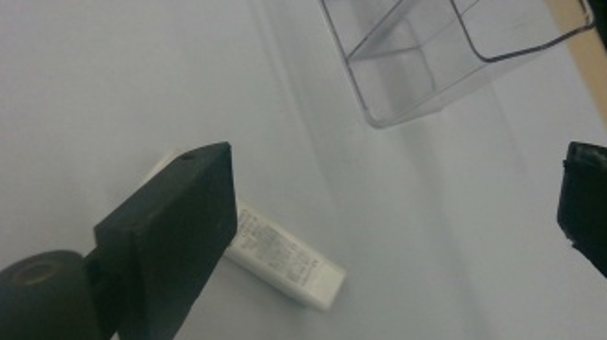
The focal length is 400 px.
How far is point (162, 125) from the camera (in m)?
0.17
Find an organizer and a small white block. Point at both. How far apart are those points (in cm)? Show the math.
Organizer: at (431, 21), depth ≈ 16.3 cm
Small white block: at (287, 265), depth ≈ 16.1 cm
Offset in the image plane ≈ 11.5 cm
Depth offset = 16.3 - 16.1 = 0.2 cm
Straight-line distance = sqrt(offset in the image plane^2 + depth offset^2) = sqrt(11.5^2 + 0.2^2) = 11.5 cm
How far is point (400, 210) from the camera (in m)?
0.22
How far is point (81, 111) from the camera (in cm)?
16.2
